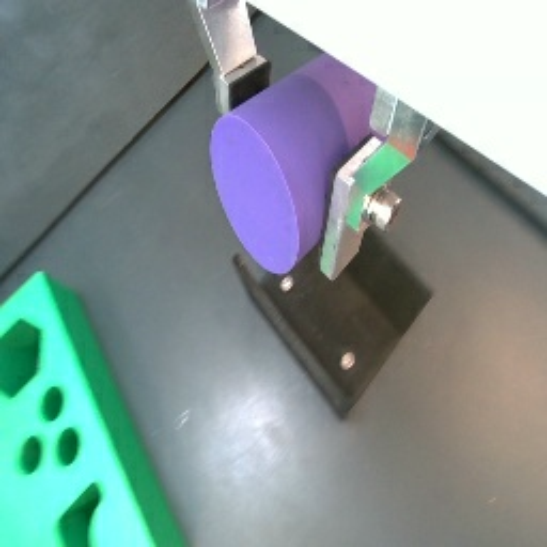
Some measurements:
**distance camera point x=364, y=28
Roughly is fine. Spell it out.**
Seventy-three millimetres

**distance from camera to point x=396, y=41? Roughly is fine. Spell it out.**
Sixty-eight millimetres

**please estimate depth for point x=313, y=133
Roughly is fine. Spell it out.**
One hundred twenty-four millimetres

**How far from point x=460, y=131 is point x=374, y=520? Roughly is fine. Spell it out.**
Two hundred sixty-one millimetres

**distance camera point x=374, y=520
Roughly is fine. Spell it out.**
Two hundred sixty-three millimetres

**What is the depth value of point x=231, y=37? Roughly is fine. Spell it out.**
One hundred thirty-five millimetres

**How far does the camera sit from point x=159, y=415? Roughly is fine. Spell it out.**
Three hundred nine millimetres

